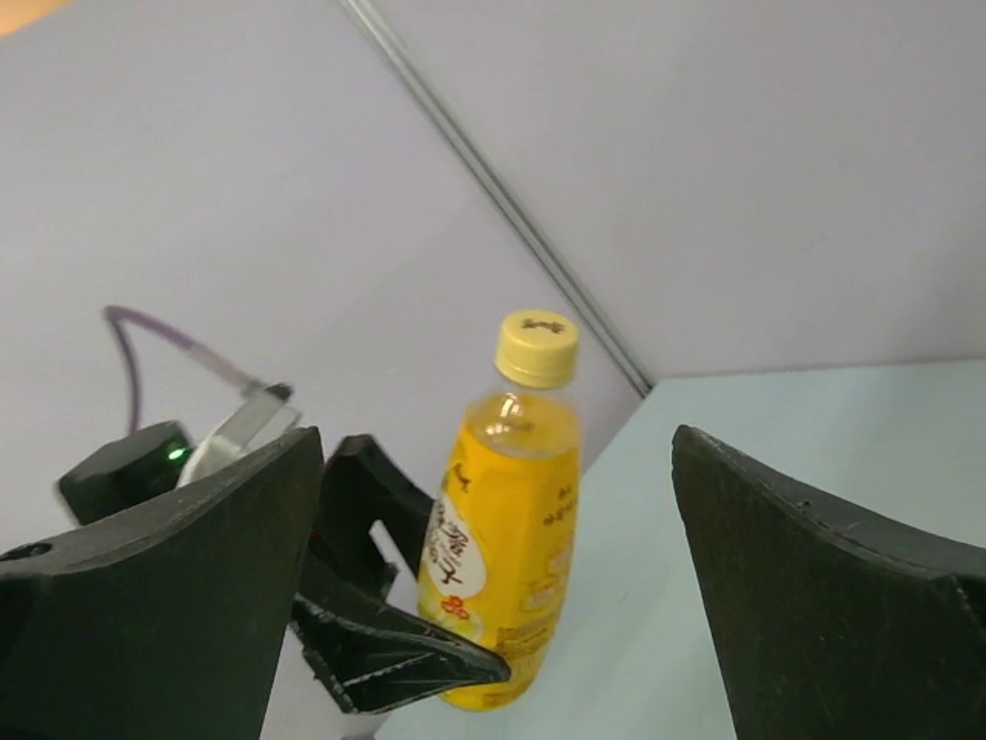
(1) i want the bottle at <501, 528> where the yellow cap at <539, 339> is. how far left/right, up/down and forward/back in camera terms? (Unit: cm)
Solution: Right 1.4 centimeters / up 7.7 centimeters / back 2.7 centimeters.
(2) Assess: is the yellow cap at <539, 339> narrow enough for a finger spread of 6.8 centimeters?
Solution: Yes.
